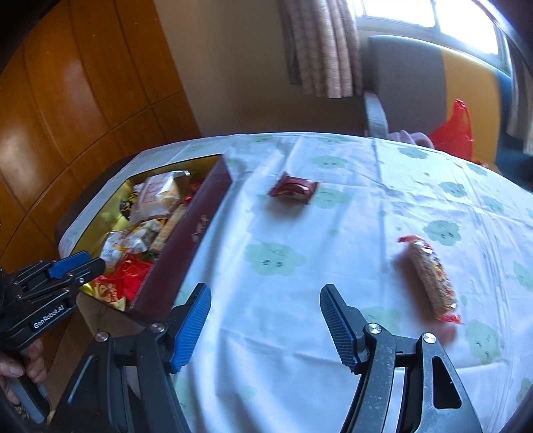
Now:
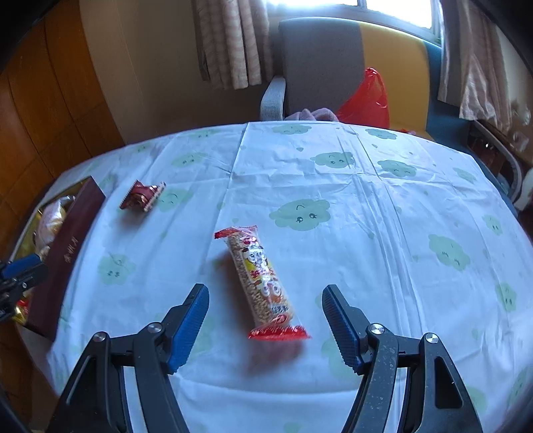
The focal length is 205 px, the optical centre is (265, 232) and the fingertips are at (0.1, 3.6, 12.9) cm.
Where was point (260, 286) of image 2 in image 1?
[444, 283]
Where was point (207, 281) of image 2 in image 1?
[391, 278]
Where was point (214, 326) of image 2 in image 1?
[401, 316]
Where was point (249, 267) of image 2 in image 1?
[434, 268]
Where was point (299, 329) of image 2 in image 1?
[458, 318]
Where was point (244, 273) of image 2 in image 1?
[431, 273]
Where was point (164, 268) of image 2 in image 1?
[344, 264]
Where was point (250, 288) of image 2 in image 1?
[437, 284]
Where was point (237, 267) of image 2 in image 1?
[423, 267]
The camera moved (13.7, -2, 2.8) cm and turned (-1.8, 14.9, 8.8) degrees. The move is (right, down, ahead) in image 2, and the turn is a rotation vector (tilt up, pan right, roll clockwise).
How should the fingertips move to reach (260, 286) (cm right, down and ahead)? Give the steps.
Match in image 1: (444, 283)
Lens distortion: too large to triangulate
Estimated depth ≈ 14.5 cm
Right of the camera = (x − centre x) × depth / focal length = (260 − 265) × 14.5 / 205 = -0.4 cm
Down from the camera = (y − centre y) × depth / focal length = (286 − 232) × 14.5 / 205 = 3.8 cm
From the fingertips = (right, down, depth) − fingertips = (-0.4, 3.8, 14.5) − (0.1, 3.6, 12.9) = (-0.5, 0.2, 1.6) cm
Would closing now pinch that exact spot? maybe
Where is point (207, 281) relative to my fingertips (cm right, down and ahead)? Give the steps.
Match in image 1: (391, 278)
Lens distortion: too large to triangulate
Estimated depth ≈ 18.1 cm
Right of the camera ≈ -5.3 cm
Down from the camera ≈ 4.5 cm
From the fingertips = (right, down, depth) − fingertips = (-5.3, 4.5, 18.1) − (0.1, 3.6, 12.9) = (-5.4, 0.9, 5.2) cm
Would closing now pinch that exact spot? no
